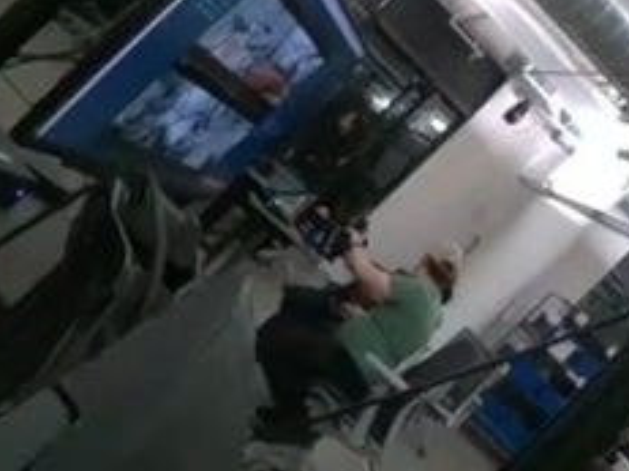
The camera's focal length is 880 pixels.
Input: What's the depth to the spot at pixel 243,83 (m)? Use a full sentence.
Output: The estimated depth of the spot at pixel 243,83 from the camera is 1.34 m.
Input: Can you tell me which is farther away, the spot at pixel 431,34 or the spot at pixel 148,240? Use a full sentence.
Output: Of the two, the spot at pixel 431,34 and the spot at pixel 148,240, the farther is the spot at pixel 431,34.
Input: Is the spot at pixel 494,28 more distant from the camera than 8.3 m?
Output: No
